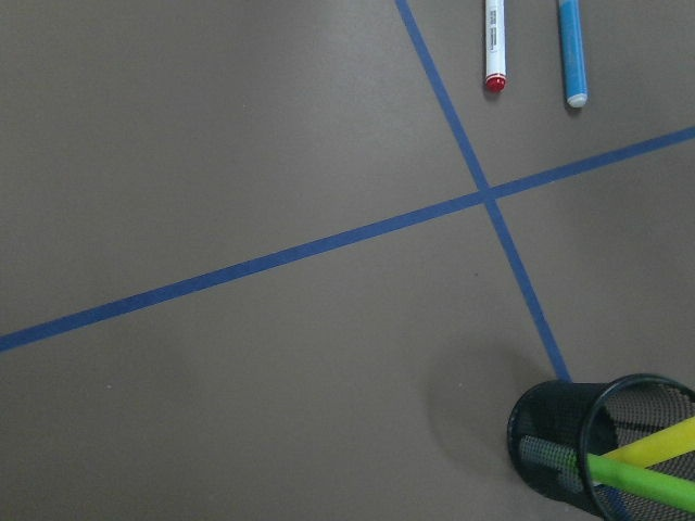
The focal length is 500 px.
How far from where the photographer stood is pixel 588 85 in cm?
42.0

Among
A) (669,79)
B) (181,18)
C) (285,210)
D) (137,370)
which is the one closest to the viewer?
(137,370)

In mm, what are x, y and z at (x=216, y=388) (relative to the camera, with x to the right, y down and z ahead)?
(-89, 85, 341)

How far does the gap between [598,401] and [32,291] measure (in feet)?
1.216

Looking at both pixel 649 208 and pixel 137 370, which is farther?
pixel 649 208

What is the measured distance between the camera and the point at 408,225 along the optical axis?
1.243ft

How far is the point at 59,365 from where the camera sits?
335mm

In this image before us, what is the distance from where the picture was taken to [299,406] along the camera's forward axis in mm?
343

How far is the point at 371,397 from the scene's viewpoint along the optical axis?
1.145 feet

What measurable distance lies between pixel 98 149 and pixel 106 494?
23.8cm

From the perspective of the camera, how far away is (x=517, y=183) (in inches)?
15.54

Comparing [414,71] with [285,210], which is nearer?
[285,210]

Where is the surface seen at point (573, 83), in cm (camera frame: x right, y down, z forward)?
(18.5, -14.7, 41.2)

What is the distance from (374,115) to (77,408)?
29.7 cm

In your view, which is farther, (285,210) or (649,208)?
(649,208)

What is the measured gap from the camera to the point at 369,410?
1.138ft

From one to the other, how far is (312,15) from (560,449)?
37.0cm

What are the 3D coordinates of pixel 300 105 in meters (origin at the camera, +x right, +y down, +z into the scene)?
(-0.037, -0.122, 0.391)

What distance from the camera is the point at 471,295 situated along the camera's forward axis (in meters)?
0.371

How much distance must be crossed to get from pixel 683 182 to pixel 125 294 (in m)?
0.440

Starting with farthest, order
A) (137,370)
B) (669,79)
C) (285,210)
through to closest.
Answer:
(669,79), (285,210), (137,370)

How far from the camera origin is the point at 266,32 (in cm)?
40.3

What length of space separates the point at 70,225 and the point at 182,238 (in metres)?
0.079
